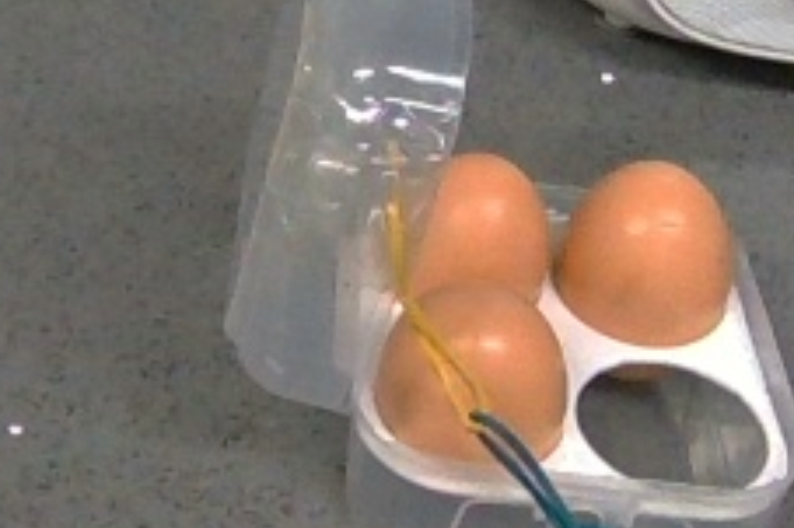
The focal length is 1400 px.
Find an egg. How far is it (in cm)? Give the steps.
Location: (641, 270)
Edge pixels: (621, 341), (679, 168)
Apparent size = sqrt((679 - 621)**2 + (341 - 168)**2) = 182 px
True size ~ 4.5 cm
Distance = focal length * true size / apparent size = 1400 * 4.5 / 182 = 34.6 cm
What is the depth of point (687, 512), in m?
0.286
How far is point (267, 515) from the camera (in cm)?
32.0
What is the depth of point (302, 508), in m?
0.322
